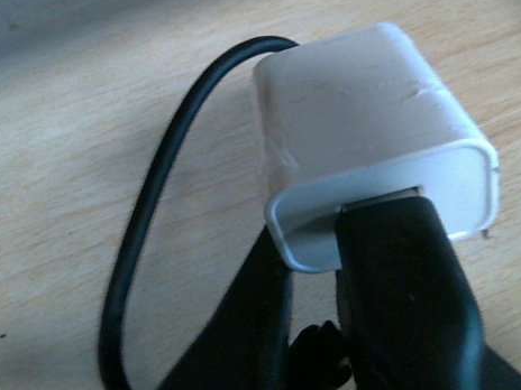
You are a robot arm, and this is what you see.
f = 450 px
Operator question: how far should I jog the arm left/right and up/down to center on the charger in mm? Answer in JSON. Use signs: + is left and down.
Answer:
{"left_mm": -9, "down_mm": -32}
